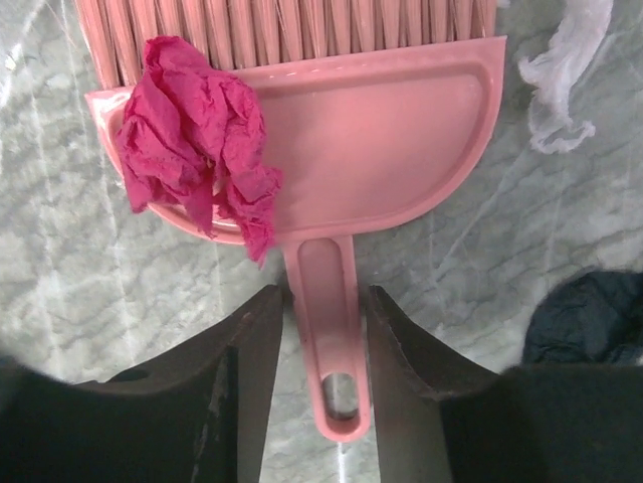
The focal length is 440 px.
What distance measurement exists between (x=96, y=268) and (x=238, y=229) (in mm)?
58

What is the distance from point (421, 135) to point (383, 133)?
12 mm

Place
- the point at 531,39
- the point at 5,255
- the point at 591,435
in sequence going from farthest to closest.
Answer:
1. the point at 5,255
2. the point at 531,39
3. the point at 591,435

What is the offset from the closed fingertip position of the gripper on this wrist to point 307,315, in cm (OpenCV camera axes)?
(-0.5, 0.8, 0.2)

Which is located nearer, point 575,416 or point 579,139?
point 575,416

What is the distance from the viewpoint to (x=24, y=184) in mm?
146

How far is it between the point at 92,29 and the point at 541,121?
0.448ft

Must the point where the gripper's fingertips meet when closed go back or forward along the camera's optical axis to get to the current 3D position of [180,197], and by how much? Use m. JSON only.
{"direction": "back", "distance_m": 0.037}

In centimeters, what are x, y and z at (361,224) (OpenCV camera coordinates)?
(1.3, -0.5, 13.9)

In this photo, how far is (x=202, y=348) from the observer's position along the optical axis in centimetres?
9.1

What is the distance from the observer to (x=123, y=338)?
161 mm

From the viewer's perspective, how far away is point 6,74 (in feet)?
0.45

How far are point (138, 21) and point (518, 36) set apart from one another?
0.366ft

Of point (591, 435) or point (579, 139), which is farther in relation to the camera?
point (579, 139)

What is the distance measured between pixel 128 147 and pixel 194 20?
0.142 ft

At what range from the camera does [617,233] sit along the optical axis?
5.64 inches

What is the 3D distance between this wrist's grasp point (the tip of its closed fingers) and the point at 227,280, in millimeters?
33

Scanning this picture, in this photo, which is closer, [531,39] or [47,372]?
[531,39]

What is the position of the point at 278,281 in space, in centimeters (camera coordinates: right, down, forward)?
(-1.5, 1.4, 15.3)

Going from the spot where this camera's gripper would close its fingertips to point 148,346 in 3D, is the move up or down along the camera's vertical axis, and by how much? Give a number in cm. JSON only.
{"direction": "down", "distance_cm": 2.0}

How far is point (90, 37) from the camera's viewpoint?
0.13 metres

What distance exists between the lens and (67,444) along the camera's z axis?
4.3 centimetres

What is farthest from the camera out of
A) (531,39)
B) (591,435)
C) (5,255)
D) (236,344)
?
(5,255)

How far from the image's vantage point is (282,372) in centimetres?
16.3

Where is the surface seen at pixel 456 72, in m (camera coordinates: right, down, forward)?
(0.039, -0.048, 0.123)

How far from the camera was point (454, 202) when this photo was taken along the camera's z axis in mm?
142

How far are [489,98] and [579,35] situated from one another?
0.04 m
